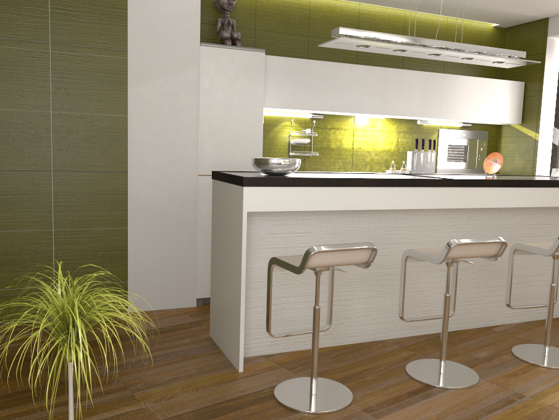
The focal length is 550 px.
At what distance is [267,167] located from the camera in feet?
11.0

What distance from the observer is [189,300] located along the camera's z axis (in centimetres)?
442

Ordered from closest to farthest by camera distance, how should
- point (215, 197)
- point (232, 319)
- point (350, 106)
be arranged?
point (232, 319), point (215, 197), point (350, 106)

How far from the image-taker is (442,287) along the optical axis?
3.94 metres

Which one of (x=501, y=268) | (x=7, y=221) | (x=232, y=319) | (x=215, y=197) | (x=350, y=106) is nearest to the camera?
(x=232, y=319)

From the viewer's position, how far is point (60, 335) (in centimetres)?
183

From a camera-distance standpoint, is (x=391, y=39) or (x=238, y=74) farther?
(x=238, y=74)

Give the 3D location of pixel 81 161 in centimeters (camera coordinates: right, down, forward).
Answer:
(-143, -35, 399)

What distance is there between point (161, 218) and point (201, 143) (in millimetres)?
666

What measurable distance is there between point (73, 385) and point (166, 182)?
174 centimetres

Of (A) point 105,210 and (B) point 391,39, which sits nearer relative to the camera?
(B) point 391,39

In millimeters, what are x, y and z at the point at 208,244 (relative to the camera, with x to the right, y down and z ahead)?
(-573, 274, 4432)

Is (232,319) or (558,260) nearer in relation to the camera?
(232,319)

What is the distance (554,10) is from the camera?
5.12m

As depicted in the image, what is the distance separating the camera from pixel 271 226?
3.38 m

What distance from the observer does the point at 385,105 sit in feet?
16.6

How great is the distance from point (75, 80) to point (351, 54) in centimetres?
258

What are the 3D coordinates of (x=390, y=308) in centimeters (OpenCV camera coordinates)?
(77, 68, 379)

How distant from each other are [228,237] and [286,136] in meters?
1.97

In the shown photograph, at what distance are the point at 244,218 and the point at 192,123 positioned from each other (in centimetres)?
146

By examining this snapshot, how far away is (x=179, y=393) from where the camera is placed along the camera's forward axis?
289 cm

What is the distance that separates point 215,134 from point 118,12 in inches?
43.9

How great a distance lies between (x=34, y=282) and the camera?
13.0ft
